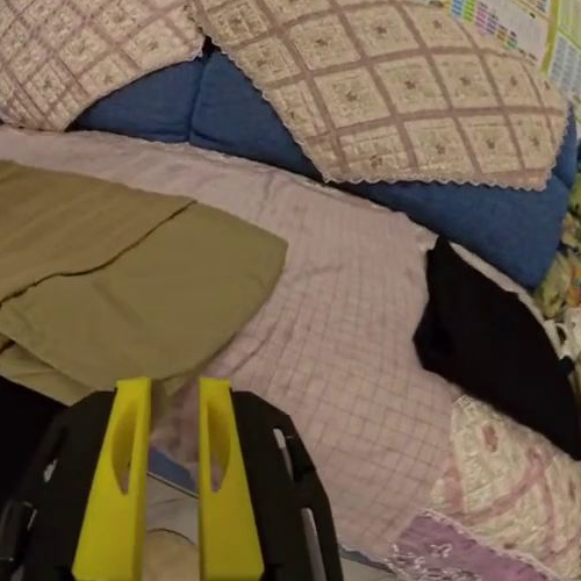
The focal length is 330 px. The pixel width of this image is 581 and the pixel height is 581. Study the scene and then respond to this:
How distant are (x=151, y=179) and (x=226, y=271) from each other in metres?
0.347

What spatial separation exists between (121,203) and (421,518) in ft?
2.067

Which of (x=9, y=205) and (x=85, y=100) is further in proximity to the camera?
(x=85, y=100)

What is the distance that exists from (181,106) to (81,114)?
31.0 centimetres

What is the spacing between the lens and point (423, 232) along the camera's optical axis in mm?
833

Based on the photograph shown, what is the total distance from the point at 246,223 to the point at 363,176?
43.3cm

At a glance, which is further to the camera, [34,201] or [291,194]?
[291,194]

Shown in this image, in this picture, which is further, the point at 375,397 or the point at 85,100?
the point at 85,100

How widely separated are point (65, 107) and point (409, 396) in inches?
45.17

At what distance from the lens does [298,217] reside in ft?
2.118

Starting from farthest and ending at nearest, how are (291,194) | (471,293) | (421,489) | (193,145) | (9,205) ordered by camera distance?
(193,145), (291,194), (471,293), (9,205), (421,489)

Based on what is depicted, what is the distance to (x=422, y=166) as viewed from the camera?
0.793 metres

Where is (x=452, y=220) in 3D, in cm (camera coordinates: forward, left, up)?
(84.1, -42.6, 19.9)

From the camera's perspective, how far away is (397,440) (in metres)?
0.340

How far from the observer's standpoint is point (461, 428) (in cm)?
37.4

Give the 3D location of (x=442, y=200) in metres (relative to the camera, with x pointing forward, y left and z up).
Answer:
(0.820, -0.390, 0.240)

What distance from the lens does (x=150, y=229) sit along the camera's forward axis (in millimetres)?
443

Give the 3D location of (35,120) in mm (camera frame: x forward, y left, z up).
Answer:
(816, 754, 636)

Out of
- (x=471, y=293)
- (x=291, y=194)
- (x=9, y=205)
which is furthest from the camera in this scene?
(x=291, y=194)

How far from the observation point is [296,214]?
2.153 feet

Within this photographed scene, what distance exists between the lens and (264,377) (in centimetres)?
33.8

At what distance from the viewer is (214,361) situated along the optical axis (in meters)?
0.327

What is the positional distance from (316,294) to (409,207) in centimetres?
52.9
